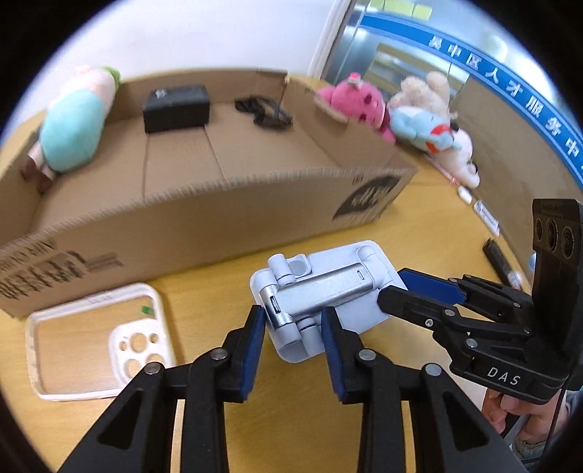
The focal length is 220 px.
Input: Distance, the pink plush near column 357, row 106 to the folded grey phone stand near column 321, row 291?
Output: 17.0 in.
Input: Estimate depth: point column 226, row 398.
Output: 2.5 in.
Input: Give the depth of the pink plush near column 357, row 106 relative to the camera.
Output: 15.3 in.
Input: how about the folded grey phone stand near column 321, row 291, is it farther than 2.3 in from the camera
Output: Yes.
